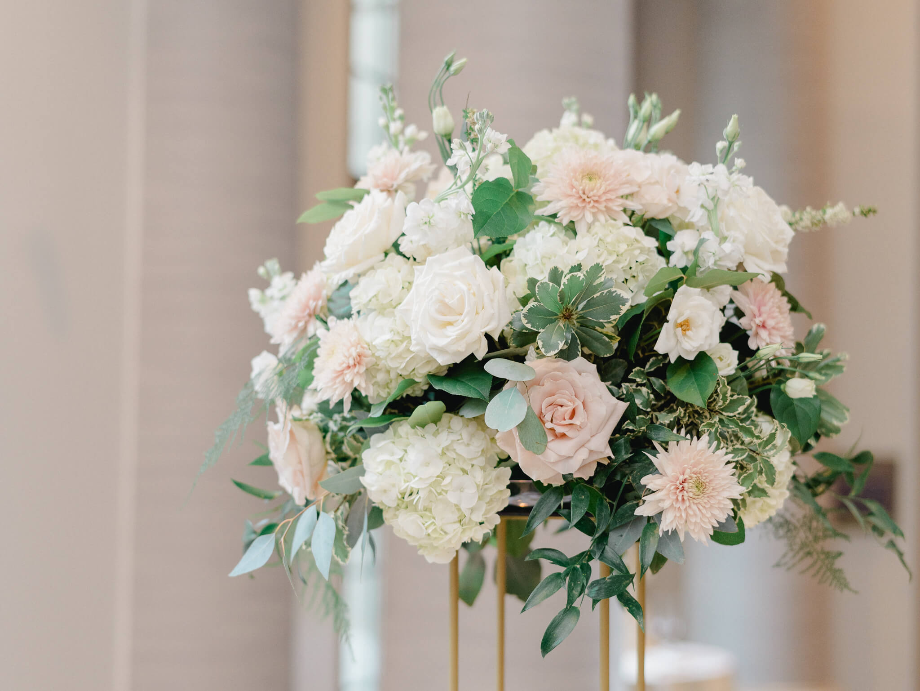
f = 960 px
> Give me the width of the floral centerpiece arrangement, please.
about 524 millimeters
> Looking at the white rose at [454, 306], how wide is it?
about 93 millimeters
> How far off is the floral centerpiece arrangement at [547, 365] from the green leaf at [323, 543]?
about 251 millimeters
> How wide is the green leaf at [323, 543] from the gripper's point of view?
about 20 millimeters
